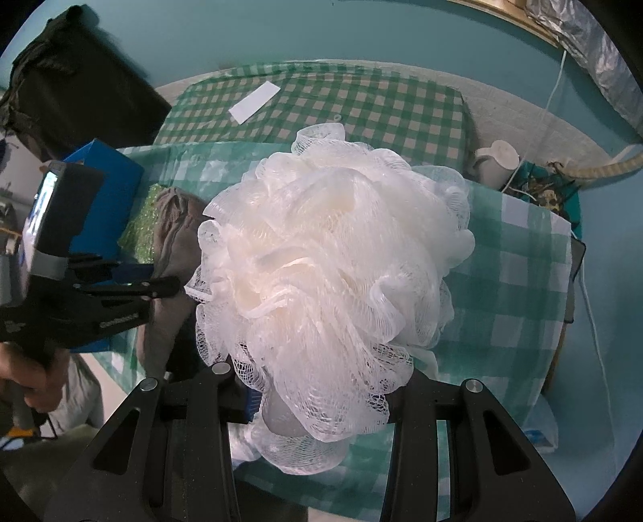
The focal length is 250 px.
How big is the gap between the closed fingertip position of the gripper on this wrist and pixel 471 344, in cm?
15.4

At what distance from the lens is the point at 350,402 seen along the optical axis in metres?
0.072

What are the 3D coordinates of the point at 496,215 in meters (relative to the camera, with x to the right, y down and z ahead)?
(0.181, -0.043, 0.190)

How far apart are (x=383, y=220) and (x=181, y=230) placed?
0.609 ft

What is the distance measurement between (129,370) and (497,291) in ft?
1.516

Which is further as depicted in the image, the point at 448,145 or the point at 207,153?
the point at 448,145

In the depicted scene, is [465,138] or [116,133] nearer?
[465,138]

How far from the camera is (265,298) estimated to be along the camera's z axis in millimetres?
88

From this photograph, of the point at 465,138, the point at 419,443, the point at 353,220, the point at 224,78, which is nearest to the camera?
the point at 419,443

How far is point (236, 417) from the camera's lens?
0.221 feet

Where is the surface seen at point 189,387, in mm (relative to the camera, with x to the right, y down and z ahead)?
(-43, 45, 71)

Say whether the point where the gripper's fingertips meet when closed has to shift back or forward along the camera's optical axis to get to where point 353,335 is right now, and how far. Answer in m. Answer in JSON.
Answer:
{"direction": "back", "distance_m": 0.051}

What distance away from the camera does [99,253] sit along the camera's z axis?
0.259m

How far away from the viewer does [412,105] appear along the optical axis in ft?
1.906

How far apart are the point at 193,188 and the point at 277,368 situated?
27.6 centimetres

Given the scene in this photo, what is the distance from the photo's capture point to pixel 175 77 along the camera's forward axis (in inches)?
31.46

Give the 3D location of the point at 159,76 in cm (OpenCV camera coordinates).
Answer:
(-74.1, -89.5, 78.2)

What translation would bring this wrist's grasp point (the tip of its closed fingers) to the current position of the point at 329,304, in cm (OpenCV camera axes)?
(0.5, -2.2, -4.8)

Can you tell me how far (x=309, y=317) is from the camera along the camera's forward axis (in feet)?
0.263

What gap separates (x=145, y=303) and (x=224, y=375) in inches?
4.22

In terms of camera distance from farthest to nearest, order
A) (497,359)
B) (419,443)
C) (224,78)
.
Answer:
(224,78) → (497,359) → (419,443)

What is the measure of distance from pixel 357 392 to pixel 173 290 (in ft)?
0.573

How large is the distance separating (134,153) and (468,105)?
94.2 centimetres

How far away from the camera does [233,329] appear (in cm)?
9.2

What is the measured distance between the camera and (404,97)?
0.588 metres

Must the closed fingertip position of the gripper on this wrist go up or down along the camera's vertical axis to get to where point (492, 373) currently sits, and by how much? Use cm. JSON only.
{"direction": "down", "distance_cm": 6.9}
